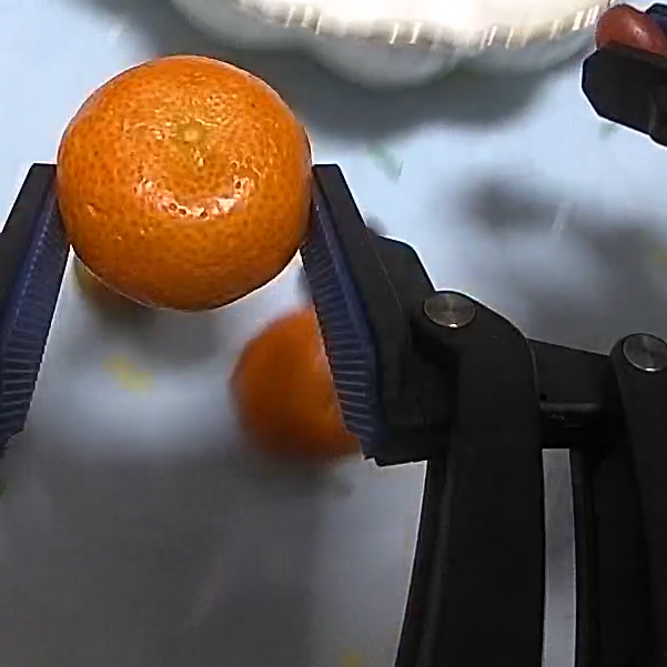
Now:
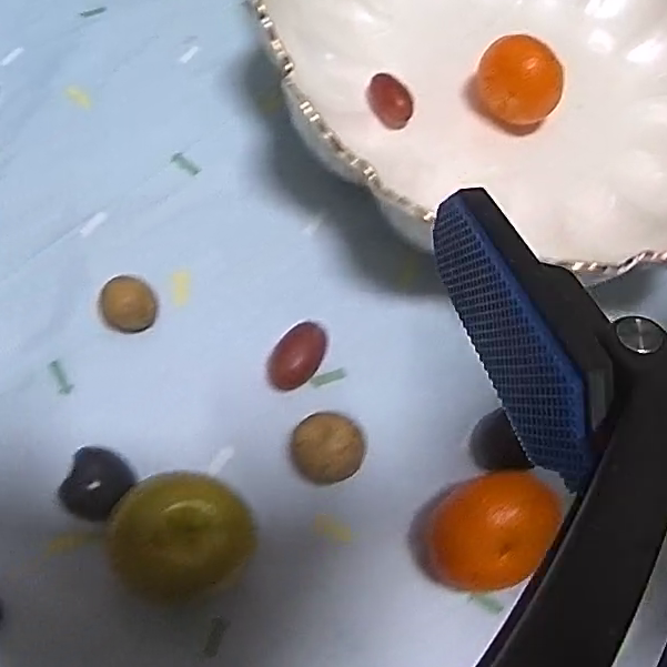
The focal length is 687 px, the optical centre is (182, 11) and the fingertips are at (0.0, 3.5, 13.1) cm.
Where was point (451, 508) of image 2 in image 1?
[269, 361]
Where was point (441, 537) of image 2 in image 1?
[263, 397]
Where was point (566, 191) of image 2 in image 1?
out of view
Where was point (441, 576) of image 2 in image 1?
[269, 442]
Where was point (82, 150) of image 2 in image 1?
out of view
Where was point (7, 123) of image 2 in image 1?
out of view
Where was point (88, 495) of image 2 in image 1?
out of view
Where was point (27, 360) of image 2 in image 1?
out of view
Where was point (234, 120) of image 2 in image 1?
out of view
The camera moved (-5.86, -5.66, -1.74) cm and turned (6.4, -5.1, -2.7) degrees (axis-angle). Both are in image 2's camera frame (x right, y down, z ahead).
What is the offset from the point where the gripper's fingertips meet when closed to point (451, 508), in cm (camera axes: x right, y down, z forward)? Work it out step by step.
Match in image 1: (269, 361)
Lens distortion: too large to triangulate
Depth by eye ≈ 16.5 cm
Right of the camera ≈ 8.6 cm
Down from the camera ≈ 16.0 cm
Offset = (right, down, depth) - fingertips = (8.6, 16.0, 16.5) - (0.0, 3.5, 13.1) = (8.6, 12.5, 3.4) cm
Between the fingers? no
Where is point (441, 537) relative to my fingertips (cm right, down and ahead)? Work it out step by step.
Match in image 1: (263, 397)
Lens distortion: too large to triangulate
Depth by eye ≈ 15.9 cm
Right of the camera ≈ 8.2 cm
Down from the camera ≈ 16.7 cm
Offset = (right, down, depth) - fingertips = (8.2, 16.7, 15.9) - (0.0, 3.5, 13.1) = (8.2, 13.2, 2.8) cm
Between the fingers? no
